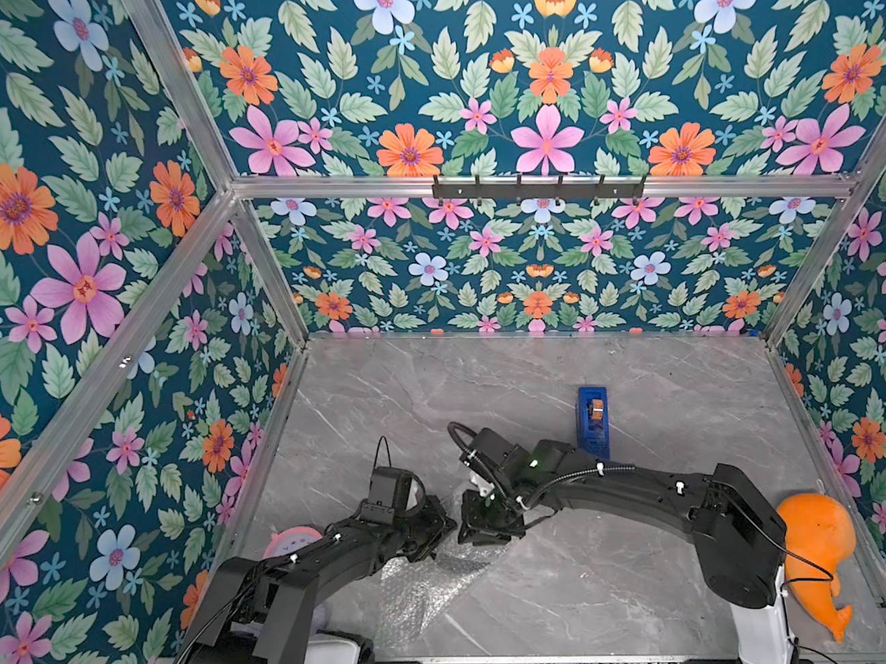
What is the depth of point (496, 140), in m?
0.893
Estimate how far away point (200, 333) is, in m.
0.900
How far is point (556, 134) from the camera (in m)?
0.886
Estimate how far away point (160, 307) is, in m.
0.749
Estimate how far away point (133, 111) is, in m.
0.736
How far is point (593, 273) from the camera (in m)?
1.132
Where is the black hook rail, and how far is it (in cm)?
(519, 190), 93.6 cm
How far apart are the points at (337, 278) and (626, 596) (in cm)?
89.6
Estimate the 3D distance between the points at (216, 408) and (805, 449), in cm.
117.9
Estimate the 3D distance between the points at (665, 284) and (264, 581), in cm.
99.6
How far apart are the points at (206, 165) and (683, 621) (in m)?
1.150
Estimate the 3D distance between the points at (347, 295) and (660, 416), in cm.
77.4
